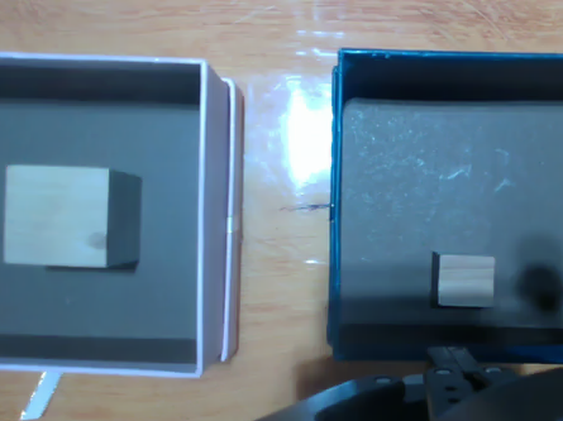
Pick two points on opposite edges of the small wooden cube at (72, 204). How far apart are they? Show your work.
True size ~ 4.8 cm
Edges: (70, 266), (74, 166)
Size in pixels = sqrt((74 - 70)**2 + (266 - 166)**2) = 100 px
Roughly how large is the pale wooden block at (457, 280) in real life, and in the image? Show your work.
True size ~ 2.9 cm
Edges: (438, 280), (492, 280)
Size in pixels = 492 - 438 = 54 px
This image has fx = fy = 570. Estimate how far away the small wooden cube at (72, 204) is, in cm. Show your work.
Depth = focal length * true size / size in pixels = 570 * 4.8 / 100 = 27.4 cm
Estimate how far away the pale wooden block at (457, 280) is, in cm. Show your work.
Depth = focal length * true size / size in pixels = 570 * 2.9 / 54 = 30.6 cm
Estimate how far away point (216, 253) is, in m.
0.304
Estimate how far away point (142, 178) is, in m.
0.329
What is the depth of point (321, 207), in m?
0.337
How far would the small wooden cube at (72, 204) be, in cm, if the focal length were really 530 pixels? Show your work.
Depth = focal length * true size / size in pixels = 530 * 4.8 / 100 = 25.4 cm
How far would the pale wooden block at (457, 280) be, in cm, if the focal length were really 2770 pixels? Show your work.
Depth = focal length * true size / size in pixels = 2770 * 2.9 / 54 = 148.8 cm
